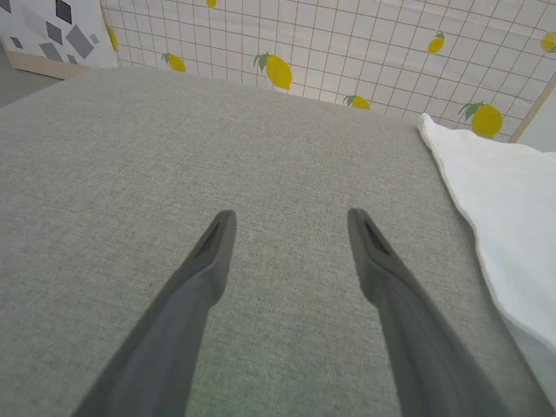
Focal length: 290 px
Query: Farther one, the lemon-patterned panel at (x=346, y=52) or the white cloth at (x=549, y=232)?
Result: The lemon-patterned panel
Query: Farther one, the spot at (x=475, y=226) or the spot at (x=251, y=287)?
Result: The spot at (x=475, y=226)
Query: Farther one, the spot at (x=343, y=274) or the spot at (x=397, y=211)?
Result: The spot at (x=397, y=211)
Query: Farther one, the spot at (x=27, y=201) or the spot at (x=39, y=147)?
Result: The spot at (x=39, y=147)
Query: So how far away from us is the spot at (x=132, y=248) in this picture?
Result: ~16.4 centimetres
